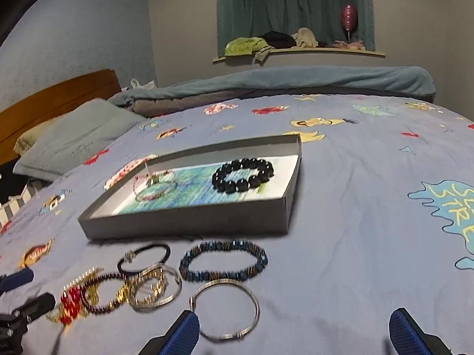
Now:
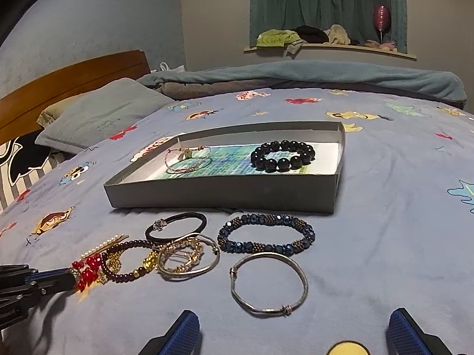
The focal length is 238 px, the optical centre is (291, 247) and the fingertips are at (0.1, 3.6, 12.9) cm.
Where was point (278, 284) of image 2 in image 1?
[232, 310]
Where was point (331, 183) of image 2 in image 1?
[281, 205]
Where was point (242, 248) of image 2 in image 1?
[200, 277]
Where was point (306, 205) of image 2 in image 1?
[261, 227]
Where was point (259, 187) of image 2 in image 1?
[216, 214]
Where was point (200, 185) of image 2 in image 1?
[163, 216]
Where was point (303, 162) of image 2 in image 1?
[262, 180]
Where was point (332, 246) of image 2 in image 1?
[284, 269]
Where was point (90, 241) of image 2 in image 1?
[70, 274]
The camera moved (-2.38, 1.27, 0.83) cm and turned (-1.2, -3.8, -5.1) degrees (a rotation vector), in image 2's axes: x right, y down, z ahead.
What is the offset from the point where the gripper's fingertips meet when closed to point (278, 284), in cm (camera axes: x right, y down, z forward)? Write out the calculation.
Match in image 1: (232, 310)
Lens distortion: too large to triangulate
Depth by eye ≈ 14.4 cm
Right of the camera = (x − centre x) × depth / focal length = (278 − 291) × 14.4 / 238 = -0.8 cm
Down from the camera = (y − centre y) × depth / focal length = (284 − 247) × 14.4 / 238 = 2.2 cm
Offset = (right, down, depth) − fingertips = (-0.8, 2.2, 14.4) − (0.1, 3.6, 12.9) = (-0.9, -1.4, 1.5) cm
Between the fingers? no
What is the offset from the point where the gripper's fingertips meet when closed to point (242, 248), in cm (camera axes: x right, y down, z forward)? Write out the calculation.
Match in image 1: (200, 277)
Lens distortion: too large to triangulate
Depth by eye ≈ 16.6 cm
Right of the camera = (x − centre x) × depth / focal length = (242 − 291) × 16.6 / 238 = -3.4 cm
Down from the camera = (y − centre y) × depth / focal length = (248 − 247) × 16.6 / 238 = 0.1 cm
Offset = (right, down, depth) − fingertips = (-3.4, 0.1, 16.6) − (0.1, 3.6, 12.9) = (-3.5, -3.5, 3.7) cm
Between the fingers? no
